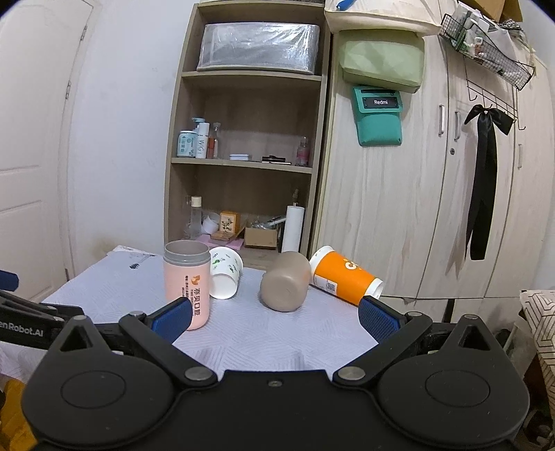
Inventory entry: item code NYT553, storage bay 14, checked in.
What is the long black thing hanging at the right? A black ribbon or strap
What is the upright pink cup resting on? The table with a pale cover
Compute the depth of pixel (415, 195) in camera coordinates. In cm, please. 69.3
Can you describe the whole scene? A black gripper reaches toward a table with a pale cover that holds several cup-like containers in pink, white, tan and orange. Behind it are an open shelf unit with bottles and boxes, and pale wooden cabinet doors with bags and a wire basket hanging on them. A white door stands at the left.
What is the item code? The item code is NYT553.
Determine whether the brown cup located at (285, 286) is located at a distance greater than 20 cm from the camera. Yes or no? yes
